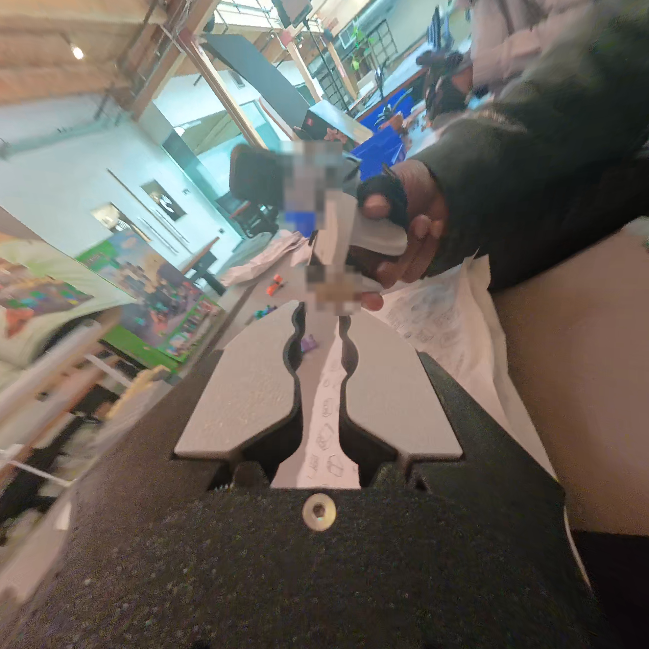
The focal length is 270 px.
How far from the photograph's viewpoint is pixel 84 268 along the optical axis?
0.439m

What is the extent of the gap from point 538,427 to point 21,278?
22.83 inches

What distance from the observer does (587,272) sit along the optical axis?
19.8 cm

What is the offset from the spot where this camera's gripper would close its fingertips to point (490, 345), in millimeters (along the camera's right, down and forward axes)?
(90, 20, 1)

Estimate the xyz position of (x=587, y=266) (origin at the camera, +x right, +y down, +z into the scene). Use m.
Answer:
(0.194, -0.043, 0.201)

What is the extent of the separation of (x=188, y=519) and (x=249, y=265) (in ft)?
2.504

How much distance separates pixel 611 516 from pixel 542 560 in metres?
0.115

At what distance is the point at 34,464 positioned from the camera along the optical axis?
1.283 metres

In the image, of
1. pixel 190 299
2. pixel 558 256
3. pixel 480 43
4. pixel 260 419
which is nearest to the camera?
pixel 260 419

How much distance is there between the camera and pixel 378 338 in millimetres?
101

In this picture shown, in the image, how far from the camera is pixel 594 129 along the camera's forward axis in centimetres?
22.1

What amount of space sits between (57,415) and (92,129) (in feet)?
17.984

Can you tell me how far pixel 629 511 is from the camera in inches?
4.46

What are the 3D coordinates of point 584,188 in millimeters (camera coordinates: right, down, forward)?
(225, -117, 235)

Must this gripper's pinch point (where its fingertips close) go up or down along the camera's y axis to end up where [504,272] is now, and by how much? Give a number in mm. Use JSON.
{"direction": "up", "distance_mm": 34}

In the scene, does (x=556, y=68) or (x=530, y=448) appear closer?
(x=530, y=448)

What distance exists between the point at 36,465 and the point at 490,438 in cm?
196.4

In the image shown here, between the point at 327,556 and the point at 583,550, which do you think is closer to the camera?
the point at 327,556

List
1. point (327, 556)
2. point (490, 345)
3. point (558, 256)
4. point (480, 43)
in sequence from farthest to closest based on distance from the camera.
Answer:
1. point (480, 43)
2. point (558, 256)
3. point (490, 345)
4. point (327, 556)

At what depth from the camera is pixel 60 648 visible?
1.38 inches

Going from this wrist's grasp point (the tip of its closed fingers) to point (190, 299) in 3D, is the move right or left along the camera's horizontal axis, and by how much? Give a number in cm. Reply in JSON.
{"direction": "left", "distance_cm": 31.5}

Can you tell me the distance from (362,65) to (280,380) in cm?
670.7

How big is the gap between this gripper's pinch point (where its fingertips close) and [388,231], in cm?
7.4

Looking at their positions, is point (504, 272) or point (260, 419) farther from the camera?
point (504, 272)

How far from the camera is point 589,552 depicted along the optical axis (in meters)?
0.102

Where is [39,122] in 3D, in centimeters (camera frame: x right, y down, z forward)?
(-401.7, -284.1, 383.6)

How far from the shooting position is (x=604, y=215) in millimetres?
206
